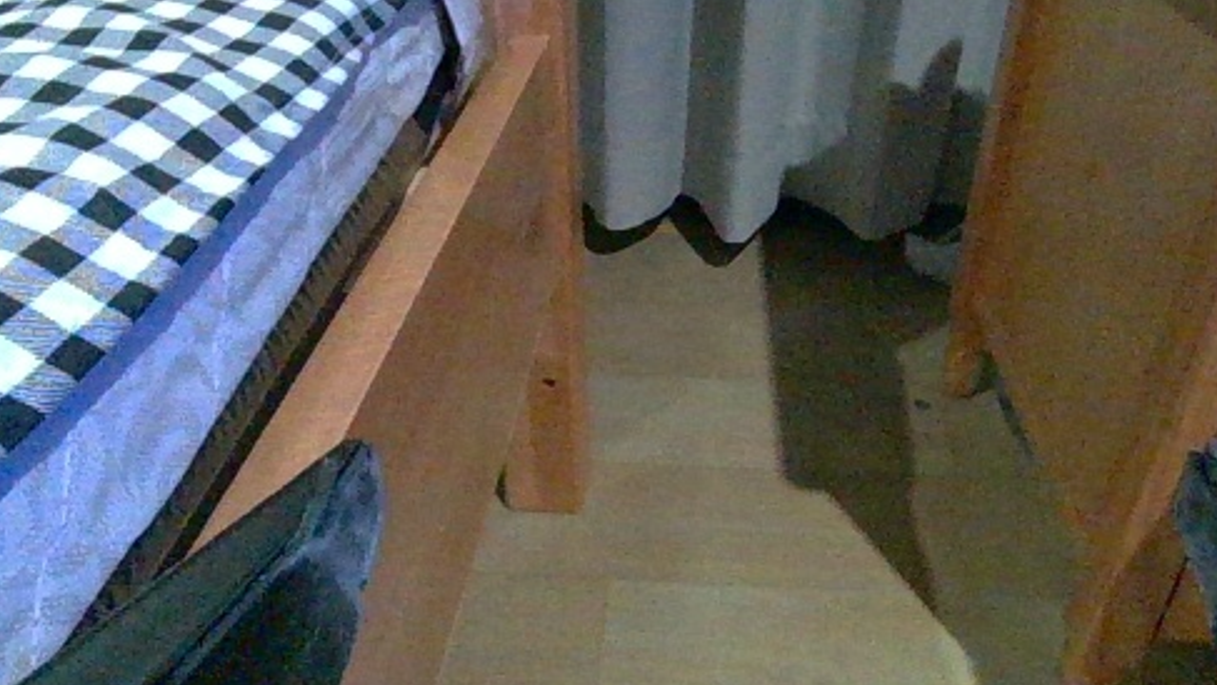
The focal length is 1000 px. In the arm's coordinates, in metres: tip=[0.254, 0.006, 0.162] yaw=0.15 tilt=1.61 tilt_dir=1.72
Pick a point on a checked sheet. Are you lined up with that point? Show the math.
Checked sheet: at (88, 161)
Spot straight below the gripper: below the image
Gap right in the image ≈ -0.150 m
Gap up in the image ≈ 0.141 m
Image right, in the arm's axes = (cos(yaw), sin(yaw)) = (cos(0.15), sin(0.15)) = (0.989, 0.149)
Image up, in the arm's axes = (-sin(yaw), cos(yaw)) = (-0.149, 0.989)
Move = gap right × image right + gap up × image up = -0.150 × (0.989, 0.149) + 0.141 × (-0.149, 0.989) = (-0.169, 0.117) m
Goal = tip + move = (0.254, 0.006) + (-0.169, 0.117) = (0.085, 0.123) m
Length of the move = √((-0.169)² + 0.117²) = 0.206 m
Lined up (within 0.02 m)? 0.206 ≥ 0.02, so no
